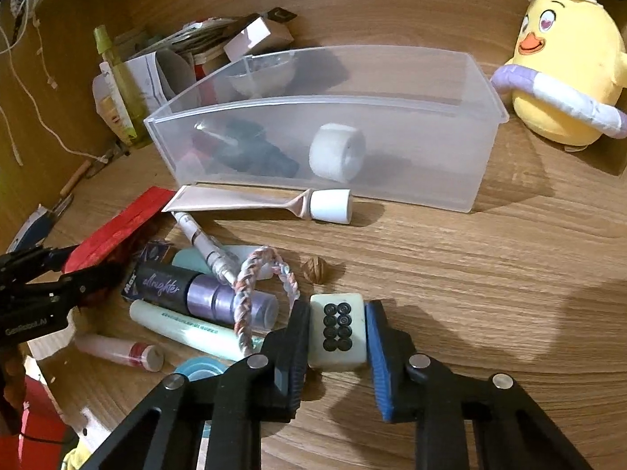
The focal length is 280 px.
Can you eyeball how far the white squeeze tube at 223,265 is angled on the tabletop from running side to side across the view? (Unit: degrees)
47
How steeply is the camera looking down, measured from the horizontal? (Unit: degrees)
48
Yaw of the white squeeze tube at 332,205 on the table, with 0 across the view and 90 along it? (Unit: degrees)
12
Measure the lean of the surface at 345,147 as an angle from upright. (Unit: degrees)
4
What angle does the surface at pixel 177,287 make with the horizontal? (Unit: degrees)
9
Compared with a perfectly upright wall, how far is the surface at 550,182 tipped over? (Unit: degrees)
90
